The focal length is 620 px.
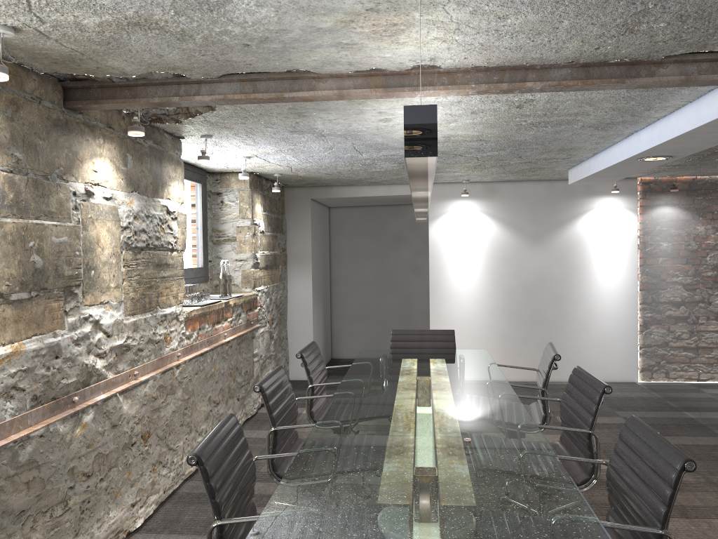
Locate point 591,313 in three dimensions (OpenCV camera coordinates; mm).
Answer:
(2466, 465, 6598)

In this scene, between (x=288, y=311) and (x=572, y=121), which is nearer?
(x=572, y=121)

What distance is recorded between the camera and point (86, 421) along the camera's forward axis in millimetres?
2764

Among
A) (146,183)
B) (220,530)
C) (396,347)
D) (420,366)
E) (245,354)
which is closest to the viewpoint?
(220,530)

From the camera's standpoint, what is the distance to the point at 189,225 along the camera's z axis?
5080mm

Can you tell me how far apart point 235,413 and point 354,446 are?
112 inches

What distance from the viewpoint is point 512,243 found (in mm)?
6656

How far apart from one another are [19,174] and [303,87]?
3.75 ft

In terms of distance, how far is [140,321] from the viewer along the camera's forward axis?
3299 millimetres

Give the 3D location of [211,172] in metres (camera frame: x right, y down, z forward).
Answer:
(-1.32, -0.87, 5.54)

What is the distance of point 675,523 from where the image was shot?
3.21m

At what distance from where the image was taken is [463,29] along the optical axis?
204 cm

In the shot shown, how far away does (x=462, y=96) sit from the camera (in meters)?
2.94

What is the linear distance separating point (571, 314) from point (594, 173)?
2.13 metres

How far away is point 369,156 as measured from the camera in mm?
4770

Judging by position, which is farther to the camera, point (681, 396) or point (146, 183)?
point (681, 396)

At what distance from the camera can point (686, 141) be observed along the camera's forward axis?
3478 millimetres

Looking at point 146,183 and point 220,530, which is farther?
point 146,183

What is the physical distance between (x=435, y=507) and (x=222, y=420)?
2.79 feet

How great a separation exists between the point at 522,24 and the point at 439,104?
1.10 m

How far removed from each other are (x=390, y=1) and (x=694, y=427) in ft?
14.7

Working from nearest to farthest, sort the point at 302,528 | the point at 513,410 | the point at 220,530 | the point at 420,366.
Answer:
the point at 302,528
the point at 220,530
the point at 513,410
the point at 420,366

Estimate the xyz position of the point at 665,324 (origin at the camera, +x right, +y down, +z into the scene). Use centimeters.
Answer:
(286, 51, 582)
